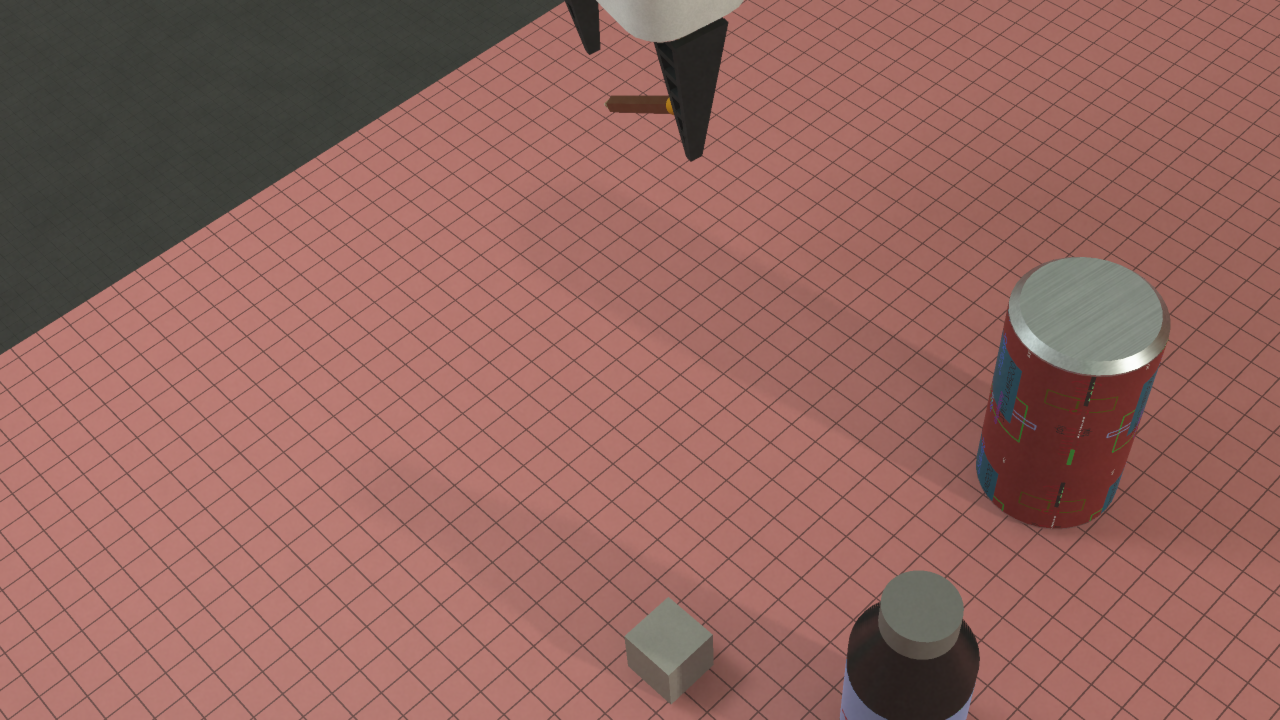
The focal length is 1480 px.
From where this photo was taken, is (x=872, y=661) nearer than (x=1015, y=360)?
Yes

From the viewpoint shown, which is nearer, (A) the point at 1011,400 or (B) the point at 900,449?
(A) the point at 1011,400

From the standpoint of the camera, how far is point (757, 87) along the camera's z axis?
0.904m

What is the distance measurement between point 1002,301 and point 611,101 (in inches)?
9.53

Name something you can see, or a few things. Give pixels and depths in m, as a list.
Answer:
- can (1069, 389): 0.611 m
- block (669, 650): 0.634 m

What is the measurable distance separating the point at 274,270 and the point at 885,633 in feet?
1.426

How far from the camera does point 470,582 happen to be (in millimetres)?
692

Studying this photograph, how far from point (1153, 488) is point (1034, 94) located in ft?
0.935

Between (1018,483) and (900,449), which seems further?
(900,449)

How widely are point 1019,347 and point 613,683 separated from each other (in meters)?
0.228

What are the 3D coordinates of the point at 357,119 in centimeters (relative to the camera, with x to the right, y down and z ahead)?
(-37.5, -31.9, 196.9)

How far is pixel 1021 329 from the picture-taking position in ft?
2.019

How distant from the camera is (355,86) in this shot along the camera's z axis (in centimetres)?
201.3

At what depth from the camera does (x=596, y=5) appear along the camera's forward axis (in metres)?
0.667

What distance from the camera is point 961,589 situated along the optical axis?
675mm

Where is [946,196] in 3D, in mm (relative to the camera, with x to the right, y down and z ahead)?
(173, -92, 836)

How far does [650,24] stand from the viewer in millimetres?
547

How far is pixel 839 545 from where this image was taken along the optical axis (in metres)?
0.694
